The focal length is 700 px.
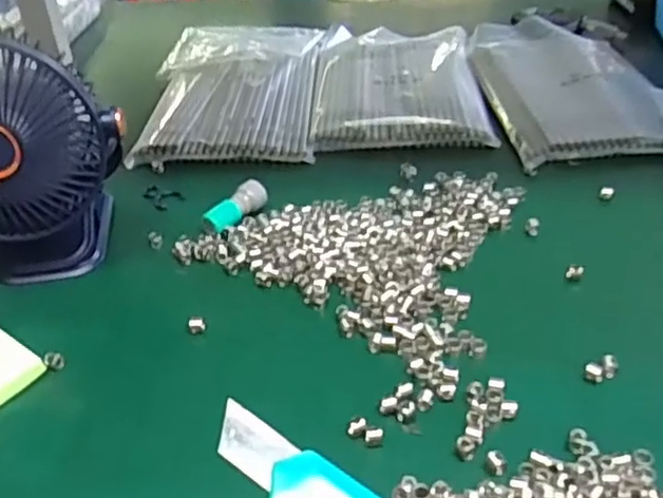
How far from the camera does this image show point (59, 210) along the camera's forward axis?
52.4 centimetres

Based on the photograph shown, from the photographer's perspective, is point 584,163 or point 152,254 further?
point 584,163

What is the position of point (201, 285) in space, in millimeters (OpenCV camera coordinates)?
(-101, 28, 539)

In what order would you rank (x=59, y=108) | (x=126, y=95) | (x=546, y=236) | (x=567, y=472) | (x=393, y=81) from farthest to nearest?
(x=126, y=95), (x=393, y=81), (x=546, y=236), (x=59, y=108), (x=567, y=472)

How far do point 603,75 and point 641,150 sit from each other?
0.485 feet

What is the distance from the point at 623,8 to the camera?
102.9 centimetres

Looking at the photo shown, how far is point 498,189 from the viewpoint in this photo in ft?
2.026

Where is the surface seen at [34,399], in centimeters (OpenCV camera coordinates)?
(-19.1, 9.7, 44.8)

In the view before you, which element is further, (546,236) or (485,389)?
(546,236)

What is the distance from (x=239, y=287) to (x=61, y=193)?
150mm

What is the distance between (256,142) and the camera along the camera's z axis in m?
0.698

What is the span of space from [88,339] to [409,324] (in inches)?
8.89

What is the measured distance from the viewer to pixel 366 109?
74.7cm

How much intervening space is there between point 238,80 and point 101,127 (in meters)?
0.334

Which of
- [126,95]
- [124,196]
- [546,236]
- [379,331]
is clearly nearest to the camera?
[379,331]

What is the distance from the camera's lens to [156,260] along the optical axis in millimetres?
567

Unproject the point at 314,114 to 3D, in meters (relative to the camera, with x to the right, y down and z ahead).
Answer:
(-0.019, -0.144, 0.744)

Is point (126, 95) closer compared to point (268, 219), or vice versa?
point (268, 219)

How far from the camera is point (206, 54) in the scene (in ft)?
2.846

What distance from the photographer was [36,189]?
1.692 feet

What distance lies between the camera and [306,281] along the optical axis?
523mm

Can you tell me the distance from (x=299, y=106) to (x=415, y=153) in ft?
0.493

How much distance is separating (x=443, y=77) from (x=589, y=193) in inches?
10.30
